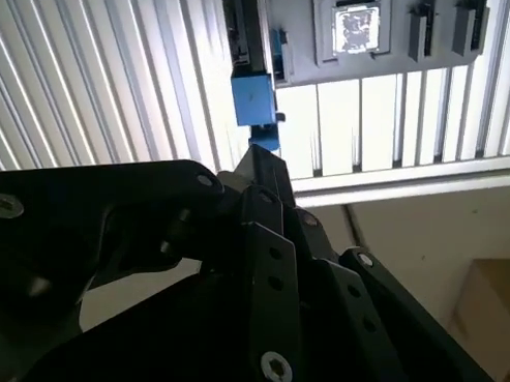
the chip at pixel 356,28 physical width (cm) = 3
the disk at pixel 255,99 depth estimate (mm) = 207
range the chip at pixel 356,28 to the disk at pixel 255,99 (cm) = 16
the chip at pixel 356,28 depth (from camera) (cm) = 32
